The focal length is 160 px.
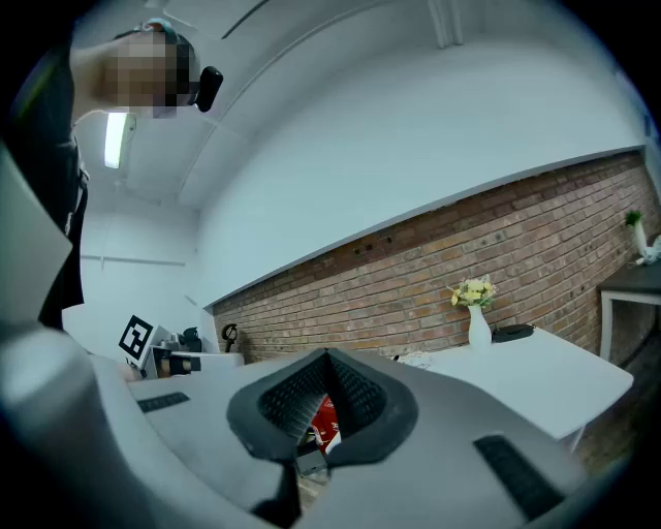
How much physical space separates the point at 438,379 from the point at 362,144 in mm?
1035

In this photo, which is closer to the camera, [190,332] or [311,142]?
[311,142]

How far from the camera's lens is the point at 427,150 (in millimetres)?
574

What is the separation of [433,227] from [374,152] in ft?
1.647

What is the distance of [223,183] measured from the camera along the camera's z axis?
1.658 m

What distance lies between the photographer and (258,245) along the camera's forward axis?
3.705 feet

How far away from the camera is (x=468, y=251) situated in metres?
0.590

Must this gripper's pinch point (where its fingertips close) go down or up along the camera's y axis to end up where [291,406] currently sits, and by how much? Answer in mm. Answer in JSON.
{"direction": "down", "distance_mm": 27}

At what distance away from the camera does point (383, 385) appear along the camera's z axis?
6.2 centimetres

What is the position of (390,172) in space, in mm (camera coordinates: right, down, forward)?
(293, -465, 665)

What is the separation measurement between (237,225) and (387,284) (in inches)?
55.36

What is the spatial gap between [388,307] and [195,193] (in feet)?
9.762

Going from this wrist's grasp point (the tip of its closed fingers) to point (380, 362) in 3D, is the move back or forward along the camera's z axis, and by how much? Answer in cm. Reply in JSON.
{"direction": "back", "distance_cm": 1.8}

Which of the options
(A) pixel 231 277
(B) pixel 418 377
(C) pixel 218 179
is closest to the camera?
(B) pixel 418 377

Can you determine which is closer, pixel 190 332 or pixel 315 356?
pixel 315 356

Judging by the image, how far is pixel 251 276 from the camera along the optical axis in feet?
3.796

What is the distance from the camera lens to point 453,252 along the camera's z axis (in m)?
0.626

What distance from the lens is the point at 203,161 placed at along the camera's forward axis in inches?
56.91

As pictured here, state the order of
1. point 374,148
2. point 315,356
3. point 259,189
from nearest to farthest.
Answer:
point 315,356 → point 374,148 → point 259,189

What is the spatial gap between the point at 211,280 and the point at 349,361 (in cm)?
210.5

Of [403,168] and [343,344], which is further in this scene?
[343,344]

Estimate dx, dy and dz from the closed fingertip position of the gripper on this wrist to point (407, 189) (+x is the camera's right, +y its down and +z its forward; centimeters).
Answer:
(35.5, -40.6, 51.9)

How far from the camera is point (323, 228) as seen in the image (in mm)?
838

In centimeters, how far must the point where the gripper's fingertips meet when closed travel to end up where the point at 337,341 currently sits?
89.2

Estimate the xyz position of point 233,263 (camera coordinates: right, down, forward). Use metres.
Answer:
(-0.902, -0.030, 1.319)

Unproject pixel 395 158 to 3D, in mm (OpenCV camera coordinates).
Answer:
(321, -543, 656)

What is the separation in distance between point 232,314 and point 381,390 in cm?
194.6
